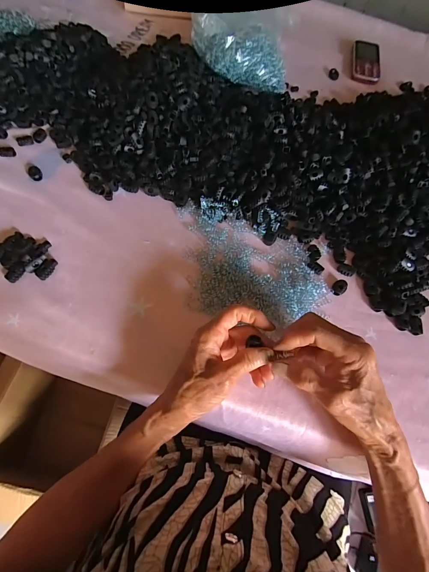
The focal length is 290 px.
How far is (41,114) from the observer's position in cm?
47.1

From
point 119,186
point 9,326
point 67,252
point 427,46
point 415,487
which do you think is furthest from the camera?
point 427,46

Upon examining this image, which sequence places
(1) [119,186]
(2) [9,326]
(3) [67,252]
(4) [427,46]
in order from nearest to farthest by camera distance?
(2) [9,326], (3) [67,252], (1) [119,186], (4) [427,46]

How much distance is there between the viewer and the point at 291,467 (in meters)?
0.416

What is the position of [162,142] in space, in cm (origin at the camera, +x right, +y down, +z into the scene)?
(-7.8, -21.5, 44.0)

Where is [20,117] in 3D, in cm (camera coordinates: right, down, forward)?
(-31.4, -27.2, 47.5)

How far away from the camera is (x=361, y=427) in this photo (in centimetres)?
25.4

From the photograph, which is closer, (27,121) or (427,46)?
(27,121)

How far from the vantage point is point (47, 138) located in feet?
1.525

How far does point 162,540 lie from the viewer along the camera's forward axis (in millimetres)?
279

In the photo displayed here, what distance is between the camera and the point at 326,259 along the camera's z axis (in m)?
0.407

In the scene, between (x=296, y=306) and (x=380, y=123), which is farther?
(x=380, y=123)

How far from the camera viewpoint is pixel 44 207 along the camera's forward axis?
410 millimetres

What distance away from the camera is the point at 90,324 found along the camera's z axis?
13.46 inches

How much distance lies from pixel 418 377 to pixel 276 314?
7.12 inches

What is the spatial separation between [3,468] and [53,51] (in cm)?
81.8

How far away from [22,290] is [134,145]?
0.257m

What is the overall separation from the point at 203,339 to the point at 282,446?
18.1cm

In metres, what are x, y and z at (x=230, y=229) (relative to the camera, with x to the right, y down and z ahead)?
(0.022, -0.080, 0.415)

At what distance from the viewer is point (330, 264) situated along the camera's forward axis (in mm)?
405

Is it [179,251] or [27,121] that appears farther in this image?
[27,121]

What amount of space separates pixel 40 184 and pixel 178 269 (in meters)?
0.246

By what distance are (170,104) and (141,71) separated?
3.22 inches
